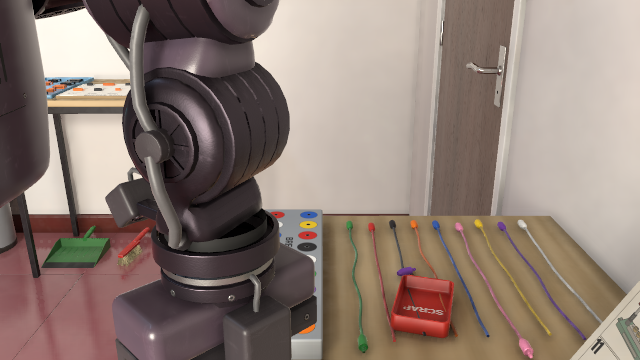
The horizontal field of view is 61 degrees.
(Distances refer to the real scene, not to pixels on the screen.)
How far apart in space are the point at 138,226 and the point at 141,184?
264.8 centimetres

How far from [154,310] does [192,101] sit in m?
0.11

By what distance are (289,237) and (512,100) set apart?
0.68 m

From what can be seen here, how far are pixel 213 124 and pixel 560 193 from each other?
935mm

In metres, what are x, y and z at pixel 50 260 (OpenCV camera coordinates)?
(-1.266, 0.378, 2.574)

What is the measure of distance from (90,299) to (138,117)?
89.04 inches

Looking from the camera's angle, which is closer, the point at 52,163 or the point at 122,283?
the point at 122,283

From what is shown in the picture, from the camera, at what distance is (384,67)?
258.7 cm

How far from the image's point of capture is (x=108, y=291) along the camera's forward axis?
7.627 ft

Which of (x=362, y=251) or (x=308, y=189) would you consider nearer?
(x=362, y=251)

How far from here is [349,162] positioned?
274.8 cm

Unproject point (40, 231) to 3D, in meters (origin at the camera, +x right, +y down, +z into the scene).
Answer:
(-1.463, 0.270, 2.868)

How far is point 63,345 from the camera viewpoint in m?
1.98

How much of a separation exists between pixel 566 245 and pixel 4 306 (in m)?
2.16

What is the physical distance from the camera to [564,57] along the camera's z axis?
1.01 meters

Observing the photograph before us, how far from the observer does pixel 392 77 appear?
2.60 m

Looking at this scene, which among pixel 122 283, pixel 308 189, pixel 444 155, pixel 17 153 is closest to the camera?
pixel 17 153

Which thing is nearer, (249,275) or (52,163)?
(249,275)

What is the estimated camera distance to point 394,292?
31.71 inches

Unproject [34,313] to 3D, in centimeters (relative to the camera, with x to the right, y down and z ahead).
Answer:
(-113.0, 52.8, 217.0)

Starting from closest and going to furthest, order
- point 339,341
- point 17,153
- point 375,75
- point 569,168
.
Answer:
point 17,153 < point 339,341 < point 569,168 < point 375,75

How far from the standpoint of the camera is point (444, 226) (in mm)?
1023

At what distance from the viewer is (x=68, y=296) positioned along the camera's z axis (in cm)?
228.9
